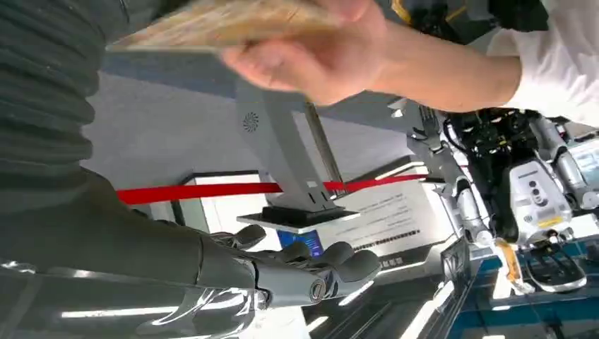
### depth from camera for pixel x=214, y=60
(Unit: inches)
About 67.0 inches.

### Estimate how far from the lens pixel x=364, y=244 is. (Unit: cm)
Maybe 778.6 centimetres.

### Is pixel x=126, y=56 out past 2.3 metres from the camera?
No

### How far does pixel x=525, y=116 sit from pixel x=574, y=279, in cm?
Just about 83.7 centimetres.

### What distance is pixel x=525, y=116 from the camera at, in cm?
Its depth is about 160.2 centimetres.

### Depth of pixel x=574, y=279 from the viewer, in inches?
Maybe 57.6 inches.

